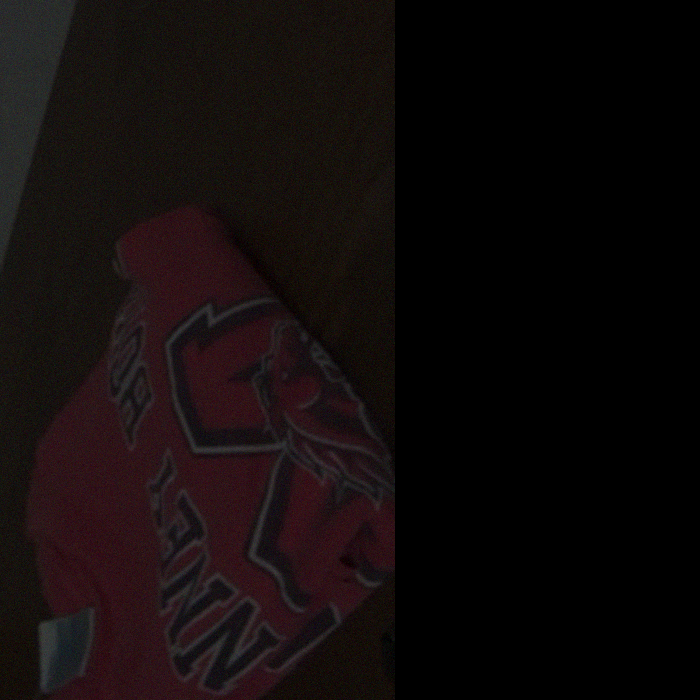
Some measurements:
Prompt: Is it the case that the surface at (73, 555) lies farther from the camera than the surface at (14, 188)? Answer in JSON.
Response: {"value": false}

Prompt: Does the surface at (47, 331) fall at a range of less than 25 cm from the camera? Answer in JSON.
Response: {"value": false}

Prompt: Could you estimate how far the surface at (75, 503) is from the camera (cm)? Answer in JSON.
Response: {"value_cm": 47.2}

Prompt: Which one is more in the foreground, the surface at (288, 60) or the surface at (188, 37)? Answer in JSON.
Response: {"value": "surface at (288, 60)"}

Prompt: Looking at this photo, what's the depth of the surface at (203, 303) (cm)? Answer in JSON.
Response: {"value_cm": 36.6}

